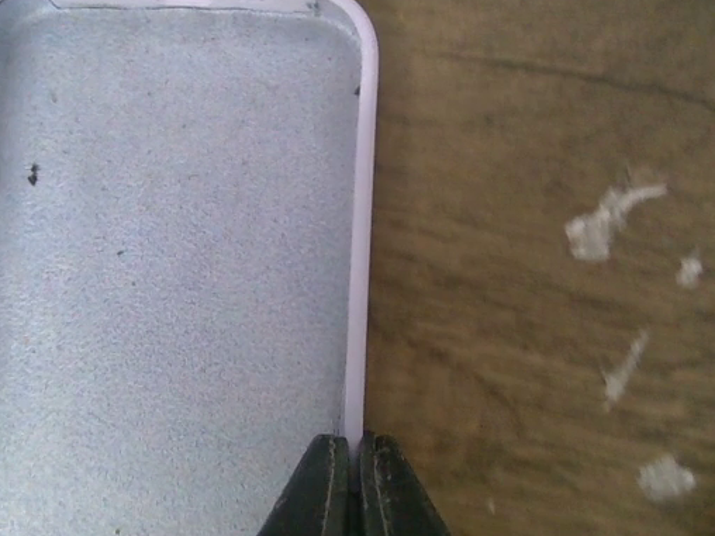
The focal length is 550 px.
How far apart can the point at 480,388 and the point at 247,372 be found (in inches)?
1.67

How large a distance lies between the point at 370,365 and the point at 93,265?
0.184ft

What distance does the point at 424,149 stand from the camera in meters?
0.105

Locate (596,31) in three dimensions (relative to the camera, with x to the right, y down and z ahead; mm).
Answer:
(44, -44, 103)

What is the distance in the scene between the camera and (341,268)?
0.326 feet

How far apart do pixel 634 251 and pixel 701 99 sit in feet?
0.099

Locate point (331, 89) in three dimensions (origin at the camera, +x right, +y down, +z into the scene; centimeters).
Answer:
(-0.5, -3.3, 10.3)

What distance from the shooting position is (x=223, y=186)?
0.102 meters

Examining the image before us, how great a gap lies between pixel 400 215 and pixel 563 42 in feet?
0.146

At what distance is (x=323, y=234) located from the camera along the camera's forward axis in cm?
10.0

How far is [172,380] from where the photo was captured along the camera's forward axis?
101mm

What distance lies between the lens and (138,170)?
4.08 inches

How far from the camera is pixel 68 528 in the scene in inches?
4.00

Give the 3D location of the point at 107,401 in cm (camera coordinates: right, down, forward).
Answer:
(-4.7, 2.5, 10.2)

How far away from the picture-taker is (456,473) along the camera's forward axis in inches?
3.90

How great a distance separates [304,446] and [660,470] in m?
0.062

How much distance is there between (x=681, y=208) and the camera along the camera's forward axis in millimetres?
98
